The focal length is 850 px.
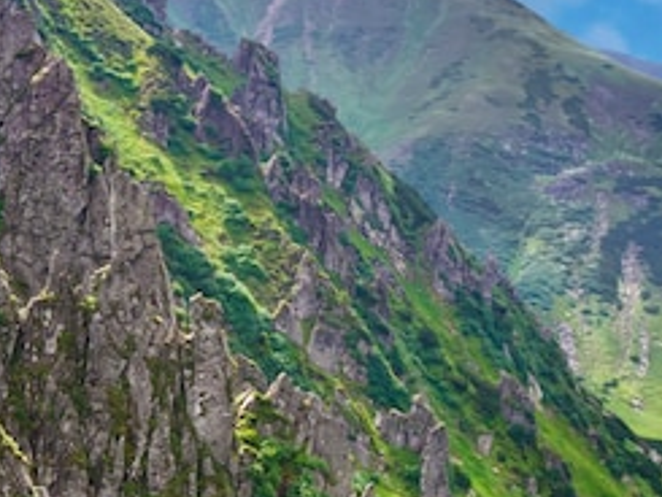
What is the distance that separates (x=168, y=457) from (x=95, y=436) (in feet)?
22.0

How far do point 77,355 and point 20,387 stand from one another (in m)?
6.10

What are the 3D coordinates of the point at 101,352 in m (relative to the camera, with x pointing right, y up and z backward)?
(-21.10, -9.53, -75.92)

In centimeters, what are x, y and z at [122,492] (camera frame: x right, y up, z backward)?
(-1749, -2078, -6919)

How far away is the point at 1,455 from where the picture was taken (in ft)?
162

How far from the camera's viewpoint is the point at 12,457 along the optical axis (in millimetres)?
49951

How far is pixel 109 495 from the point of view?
6854cm

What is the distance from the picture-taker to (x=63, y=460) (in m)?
69.4

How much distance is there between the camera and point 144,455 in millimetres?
71742

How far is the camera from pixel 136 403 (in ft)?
243

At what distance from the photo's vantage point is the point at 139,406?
7391 cm

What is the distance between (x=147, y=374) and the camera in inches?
3002

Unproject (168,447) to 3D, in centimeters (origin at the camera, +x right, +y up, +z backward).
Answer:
(-1421, -1752, -7304)

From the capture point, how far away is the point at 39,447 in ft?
229
